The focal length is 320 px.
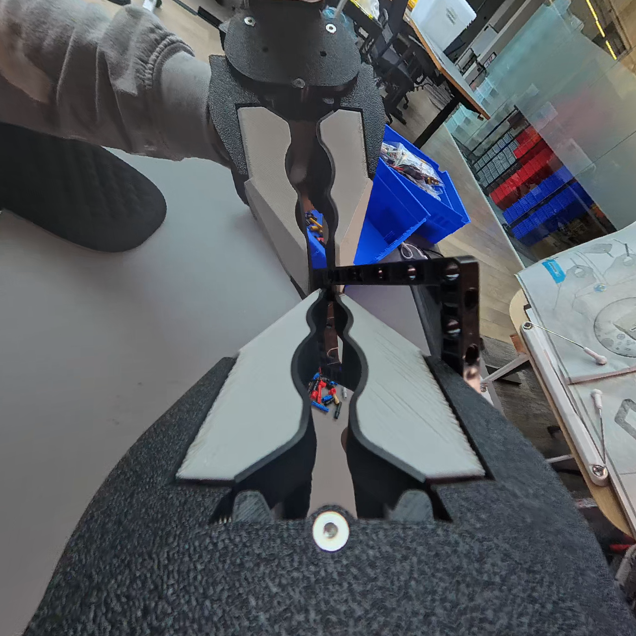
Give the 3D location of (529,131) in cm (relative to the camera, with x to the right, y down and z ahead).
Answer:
(304.9, -266.4, 445.7)

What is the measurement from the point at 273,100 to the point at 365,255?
0.445 metres

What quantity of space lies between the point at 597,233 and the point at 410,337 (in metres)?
4.490

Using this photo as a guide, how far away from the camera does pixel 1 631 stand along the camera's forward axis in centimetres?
18.5

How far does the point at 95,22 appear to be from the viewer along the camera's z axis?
0.234 metres

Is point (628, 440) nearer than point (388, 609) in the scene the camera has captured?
No

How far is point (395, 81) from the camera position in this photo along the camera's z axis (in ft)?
10.388

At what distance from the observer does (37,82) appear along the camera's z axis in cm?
24.4

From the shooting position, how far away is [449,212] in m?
0.735

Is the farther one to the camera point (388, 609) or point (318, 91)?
point (318, 91)

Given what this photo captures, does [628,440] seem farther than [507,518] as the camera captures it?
Yes

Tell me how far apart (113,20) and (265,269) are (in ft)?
0.874

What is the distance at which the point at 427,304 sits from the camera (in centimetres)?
64.9

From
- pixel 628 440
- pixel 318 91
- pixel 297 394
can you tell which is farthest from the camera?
pixel 628 440

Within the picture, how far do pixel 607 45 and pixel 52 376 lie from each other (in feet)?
19.797

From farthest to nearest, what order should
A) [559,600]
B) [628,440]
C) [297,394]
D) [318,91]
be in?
1. [628,440]
2. [318,91]
3. [297,394]
4. [559,600]

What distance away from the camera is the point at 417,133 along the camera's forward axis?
4.156 m

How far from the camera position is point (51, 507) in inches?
8.74

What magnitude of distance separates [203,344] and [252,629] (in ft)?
1.055

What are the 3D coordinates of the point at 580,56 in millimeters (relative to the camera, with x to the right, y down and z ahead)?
(3346, -3325, 3949)

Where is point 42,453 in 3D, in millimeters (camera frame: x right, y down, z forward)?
(-194, 97, 234)

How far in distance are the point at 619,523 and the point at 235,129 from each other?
50.8cm

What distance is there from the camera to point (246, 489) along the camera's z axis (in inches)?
2.46
